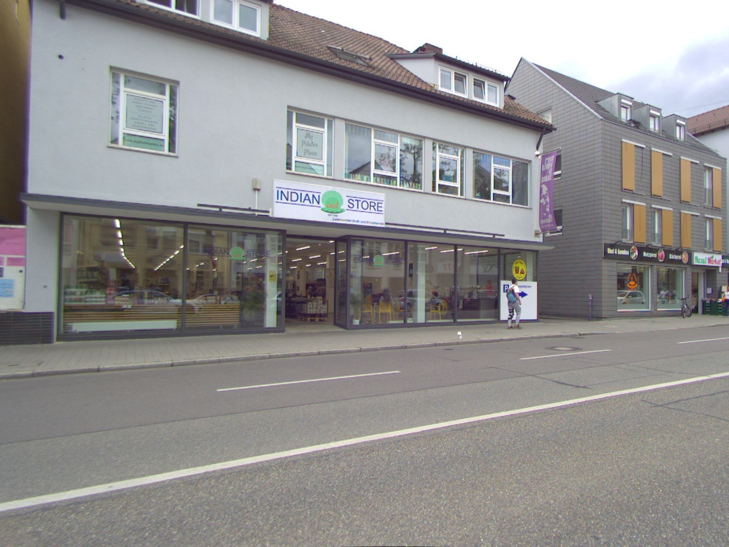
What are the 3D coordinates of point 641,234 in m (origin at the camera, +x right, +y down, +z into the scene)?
(13.83, -1.89, 21.46)

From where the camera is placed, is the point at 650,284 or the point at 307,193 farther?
the point at 650,284

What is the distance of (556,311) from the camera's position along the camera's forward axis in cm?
2213

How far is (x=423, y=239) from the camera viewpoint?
54.3 feet

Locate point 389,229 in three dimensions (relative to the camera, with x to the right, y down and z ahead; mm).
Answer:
(805, -1328, 14289)

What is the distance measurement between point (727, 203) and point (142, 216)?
108ft

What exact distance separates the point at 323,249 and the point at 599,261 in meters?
13.2

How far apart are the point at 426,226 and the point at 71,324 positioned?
1076 cm

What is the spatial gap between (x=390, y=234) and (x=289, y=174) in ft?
12.8

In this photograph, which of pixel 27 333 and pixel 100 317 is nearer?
pixel 27 333

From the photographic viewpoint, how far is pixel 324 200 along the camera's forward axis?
43.1 feet

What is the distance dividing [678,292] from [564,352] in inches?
747

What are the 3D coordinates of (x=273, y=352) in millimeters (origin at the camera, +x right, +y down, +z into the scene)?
(-1959, 1652, 9899)

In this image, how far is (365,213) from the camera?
1373 cm

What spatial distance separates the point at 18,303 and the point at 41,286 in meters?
0.56

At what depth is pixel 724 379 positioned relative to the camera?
21.1ft

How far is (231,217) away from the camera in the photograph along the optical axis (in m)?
12.2

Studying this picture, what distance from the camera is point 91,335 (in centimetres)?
1152

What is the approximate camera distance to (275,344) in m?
10.6

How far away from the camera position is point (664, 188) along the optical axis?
74.1ft

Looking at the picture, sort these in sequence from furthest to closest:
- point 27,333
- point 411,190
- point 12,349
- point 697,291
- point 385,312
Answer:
point 697,291
point 385,312
point 411,190
point 27,333
point 12,349

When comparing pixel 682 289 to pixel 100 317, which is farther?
pixel 682 289

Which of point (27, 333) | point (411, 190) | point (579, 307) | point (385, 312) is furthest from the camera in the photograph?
point (579, 307)
